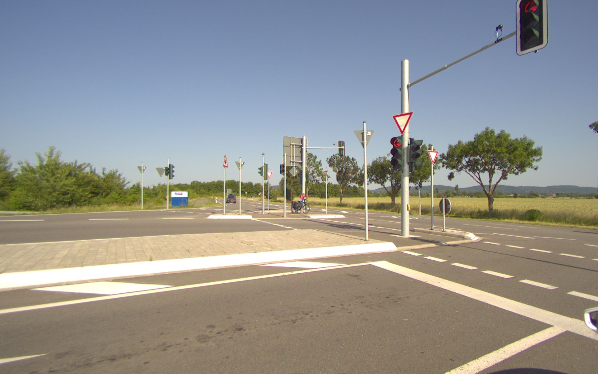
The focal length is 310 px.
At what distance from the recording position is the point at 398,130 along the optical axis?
11.0 m

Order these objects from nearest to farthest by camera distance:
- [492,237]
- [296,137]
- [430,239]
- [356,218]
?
[430,239] → [492,237] → [356,218] → [296,137]

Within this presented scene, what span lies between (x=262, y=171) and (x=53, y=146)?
797 inches

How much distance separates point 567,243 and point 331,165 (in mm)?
48462

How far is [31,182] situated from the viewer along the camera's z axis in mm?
26796

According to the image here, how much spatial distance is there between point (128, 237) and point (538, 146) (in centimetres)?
3789

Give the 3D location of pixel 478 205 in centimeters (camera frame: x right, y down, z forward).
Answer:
(2365, 206, 4081)

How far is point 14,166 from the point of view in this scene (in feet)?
103

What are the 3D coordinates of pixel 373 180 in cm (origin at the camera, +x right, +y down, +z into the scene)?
(1239, -139, 5235)

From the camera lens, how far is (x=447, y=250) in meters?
7.84

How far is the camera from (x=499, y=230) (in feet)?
42.7

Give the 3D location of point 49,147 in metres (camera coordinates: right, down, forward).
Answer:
(-22.45, -3.58, 27.30)

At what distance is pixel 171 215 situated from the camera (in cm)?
1538

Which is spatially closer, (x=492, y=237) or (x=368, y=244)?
(x=368, y=244)

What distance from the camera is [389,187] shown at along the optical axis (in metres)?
46.0

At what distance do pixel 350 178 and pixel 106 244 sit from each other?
50210mm

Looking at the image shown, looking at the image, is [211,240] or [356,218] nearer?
[211,240]

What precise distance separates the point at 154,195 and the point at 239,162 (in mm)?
29711

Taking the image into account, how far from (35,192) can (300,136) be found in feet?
77.7

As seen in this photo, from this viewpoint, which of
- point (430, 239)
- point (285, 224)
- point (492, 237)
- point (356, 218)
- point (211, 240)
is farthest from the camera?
point (356, 218)

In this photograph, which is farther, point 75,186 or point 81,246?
point 75,186

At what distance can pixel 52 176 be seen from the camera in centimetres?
2697

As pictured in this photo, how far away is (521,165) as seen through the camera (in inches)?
1334
